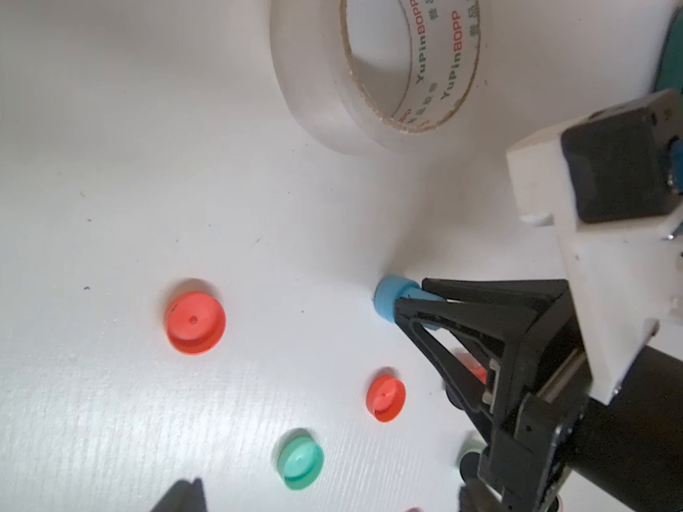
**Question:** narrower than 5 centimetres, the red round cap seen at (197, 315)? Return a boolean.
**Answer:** true

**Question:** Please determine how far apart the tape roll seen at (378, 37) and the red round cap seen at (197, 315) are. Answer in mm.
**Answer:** ~161 millimetres

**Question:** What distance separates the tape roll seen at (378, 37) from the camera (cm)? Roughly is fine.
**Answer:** ~23 centimetres

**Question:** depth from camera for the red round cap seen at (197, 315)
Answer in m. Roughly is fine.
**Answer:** ~0.20 metres

